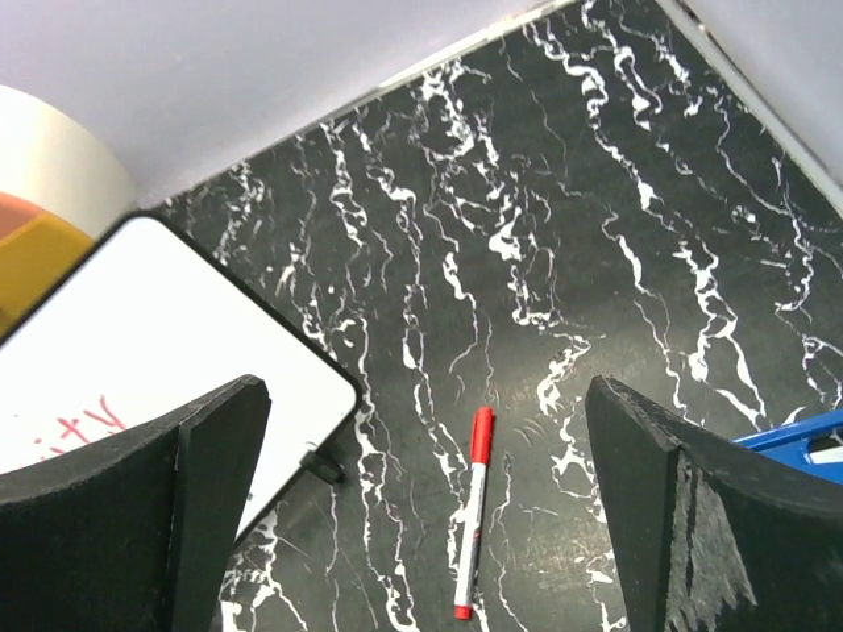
<question>Sideways distance, fingertips to the whiteboard at <148, 329>? Answer in cm. Number only. Use signs: + is right.</question>
<answer>-19.5</answer>
<question>Estimate the distance between the fingertips and the red cap at <482, 421>. Answer in cm. Number only.</question>
<answer>27.6</answer>
<question>Distance the end effector must still advance to draw level with the whiteboard at <148, 329>? Answer in cm. Number only.</question>
<answer>16.1</answer>
